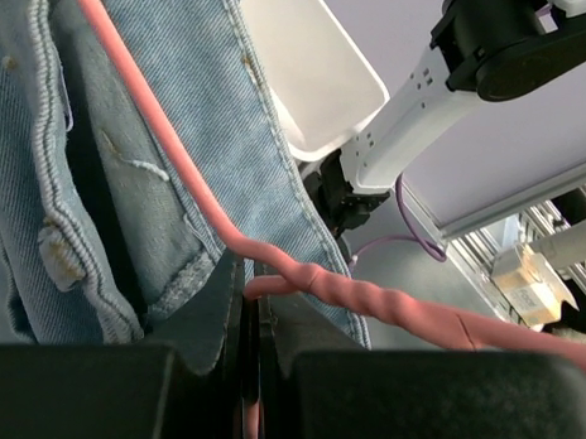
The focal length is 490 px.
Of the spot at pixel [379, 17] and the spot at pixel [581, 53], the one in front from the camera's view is the spot at pixel [581, 53].
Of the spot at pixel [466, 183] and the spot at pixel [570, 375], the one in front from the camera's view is the spot at pixel [570, 375].
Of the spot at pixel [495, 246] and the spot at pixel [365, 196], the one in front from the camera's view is the spot at pixel [365, 196].
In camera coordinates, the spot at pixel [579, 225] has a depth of 1202 mm.
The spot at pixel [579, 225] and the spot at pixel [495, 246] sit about 251 mm from each other.
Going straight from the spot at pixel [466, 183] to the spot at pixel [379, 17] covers 347 mm.
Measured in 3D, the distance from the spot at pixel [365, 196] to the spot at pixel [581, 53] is 276 mm.
